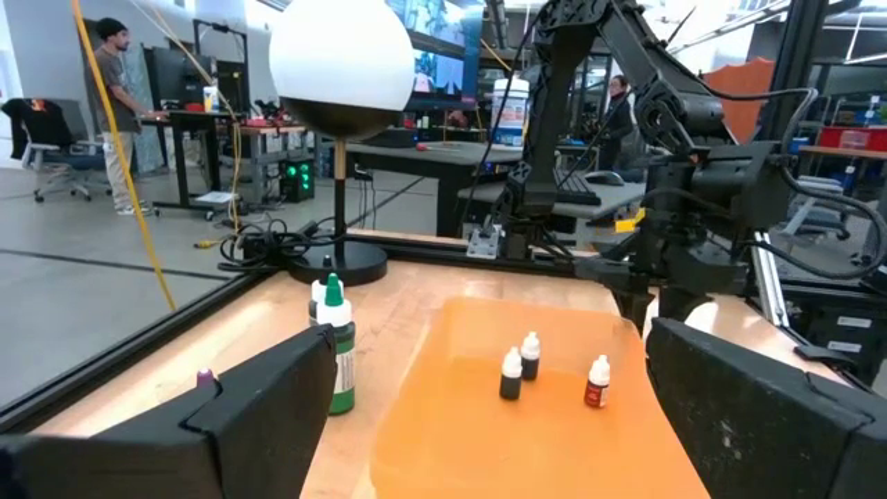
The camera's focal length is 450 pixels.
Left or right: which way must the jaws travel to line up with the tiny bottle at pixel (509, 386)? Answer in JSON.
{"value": "right"}

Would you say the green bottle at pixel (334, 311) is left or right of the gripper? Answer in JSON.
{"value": "left"}

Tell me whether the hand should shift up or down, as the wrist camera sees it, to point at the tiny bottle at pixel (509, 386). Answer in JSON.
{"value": "down"}

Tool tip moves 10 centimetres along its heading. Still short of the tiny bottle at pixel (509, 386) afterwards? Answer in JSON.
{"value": true}

